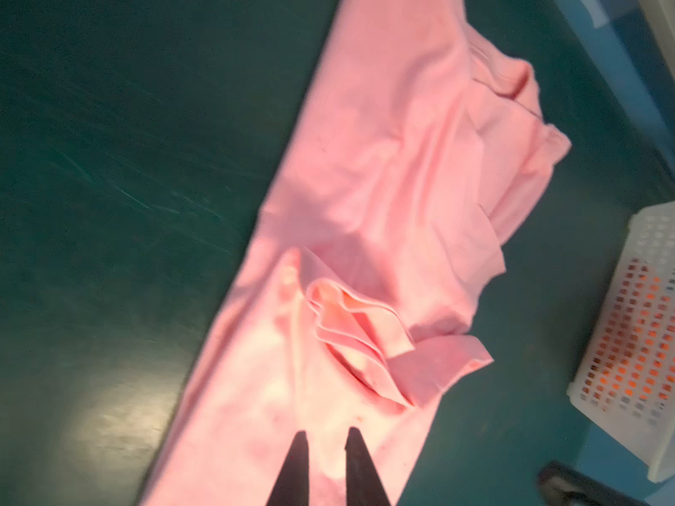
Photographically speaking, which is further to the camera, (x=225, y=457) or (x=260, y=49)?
(x=225, y=457)

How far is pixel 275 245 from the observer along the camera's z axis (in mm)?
176

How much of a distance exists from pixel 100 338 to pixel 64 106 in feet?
0.346

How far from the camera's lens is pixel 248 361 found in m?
0.179

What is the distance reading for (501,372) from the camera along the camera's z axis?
332 mm

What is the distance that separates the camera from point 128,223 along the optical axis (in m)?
0.142

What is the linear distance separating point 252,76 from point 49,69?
8.7cm

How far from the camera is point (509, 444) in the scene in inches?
14.75

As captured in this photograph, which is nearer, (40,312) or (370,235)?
(40,312)

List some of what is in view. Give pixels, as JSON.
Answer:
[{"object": "white perforated basket", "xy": [673, 307]}]

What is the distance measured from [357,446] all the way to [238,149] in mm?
148

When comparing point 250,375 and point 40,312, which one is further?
point 250,375

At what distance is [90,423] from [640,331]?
1.842ft

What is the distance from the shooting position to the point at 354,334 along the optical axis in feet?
0.586

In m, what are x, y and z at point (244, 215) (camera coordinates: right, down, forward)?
(-0.056, -0.021, 0.168)

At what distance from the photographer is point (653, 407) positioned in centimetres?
33.9

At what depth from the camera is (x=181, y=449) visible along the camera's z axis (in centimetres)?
17.1

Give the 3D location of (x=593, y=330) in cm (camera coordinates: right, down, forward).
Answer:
(36.6, 10.5, 41.2)
